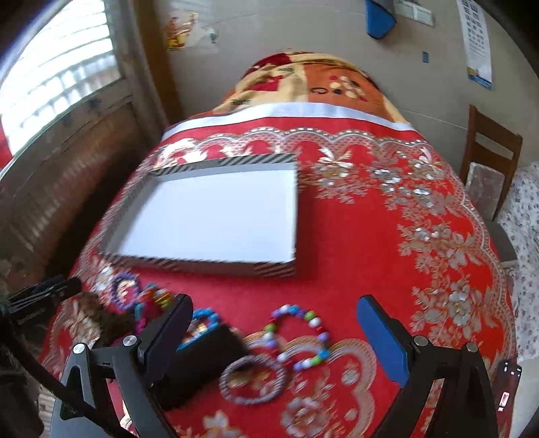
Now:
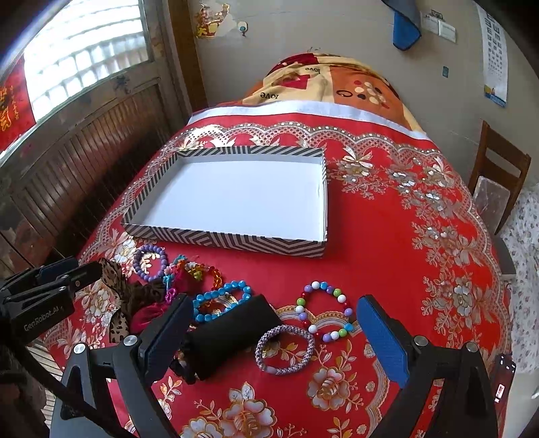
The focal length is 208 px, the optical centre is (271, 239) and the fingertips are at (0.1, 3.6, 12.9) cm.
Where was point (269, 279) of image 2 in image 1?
[236, 305]
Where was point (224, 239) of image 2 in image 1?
[191, 264]
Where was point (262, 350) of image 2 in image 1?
[229, 381]
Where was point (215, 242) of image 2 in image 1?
[183, 267]
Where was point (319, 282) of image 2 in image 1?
[290, 305]
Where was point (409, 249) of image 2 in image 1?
[395, 256]
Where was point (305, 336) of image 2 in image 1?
[274, 366]
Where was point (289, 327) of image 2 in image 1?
[254, 359]
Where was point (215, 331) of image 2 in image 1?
[184, 361]
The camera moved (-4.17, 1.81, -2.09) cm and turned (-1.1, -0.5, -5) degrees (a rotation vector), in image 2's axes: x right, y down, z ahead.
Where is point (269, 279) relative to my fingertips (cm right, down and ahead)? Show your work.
Same point in image 1: (236, 305)
Lens distortion: small
Without the rotation = (236, 305) rotated by (1.1, 0.5, 5) degrees = (233, 297)
Disparity in x = 233 - 269 = -36 px
Pixels from centre = 233 - 271 = -38 px
Depth = (focal length · move right - pixels from centre · move ahead) / disparity = (208 · (-4.17) - (-38) · (-2.09)) / (-36) = (-867.36 - 79.42) / (-36) = -946.78 / (-36) = 26.3 cm
Right of the camera = (x - centre x) · depth / focal length = (269 - 271) · 26.3 / 208 = -0.3 cm
Down from the camera = (y - centre y) · depth / focal length = (279 - 239) · 26.3 / 208 = 5.1 cm
From the fingertips = (right, down, depth) - fingertips = (-0.3, 5.1, 26.3) - (0.1, 3.6, 12.9) = (-0.4, 1.5, 13.4) cm
If I closed now, would that point be between the fingertips? no
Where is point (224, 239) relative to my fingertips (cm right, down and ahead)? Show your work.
Same point in image 1: (191, 264)
Lens distortion: too large to triangulate
Depth ≈ 26.1 cm
Right of the camera = (x - centre x) · depth / focal length = (224 - 271) · 26.1 / 208 = -5.9 cm
Down from the camera = (y - centre y) · depth / focal length = (239 - 239) · 26.1 / 208 = 0.0 cm
From the fingertips = (right, down, depth) - fingertips = (-5.9, 0.0, 26.1) - (0.1, 3.6, 12.9) = (-6.0, -3.6, 13.2) cm
If I closed now, would that point be between the fingertips? no
